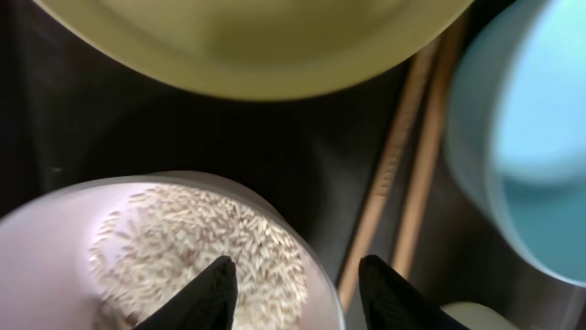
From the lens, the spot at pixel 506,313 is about 166 mm away.
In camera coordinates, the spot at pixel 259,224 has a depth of 125 mm.
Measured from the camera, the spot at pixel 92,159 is 122 mm away.
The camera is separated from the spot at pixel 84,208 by 112 mm.
